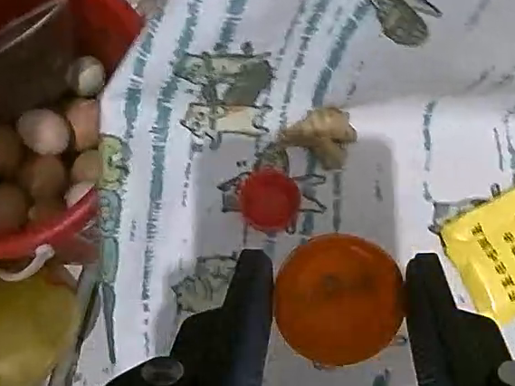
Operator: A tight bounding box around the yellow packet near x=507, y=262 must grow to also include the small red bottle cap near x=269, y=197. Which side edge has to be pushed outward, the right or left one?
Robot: left
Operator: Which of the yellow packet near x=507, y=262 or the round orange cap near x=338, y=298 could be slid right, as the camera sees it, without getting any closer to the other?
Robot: the yellow packet
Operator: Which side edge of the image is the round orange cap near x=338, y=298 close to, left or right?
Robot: right
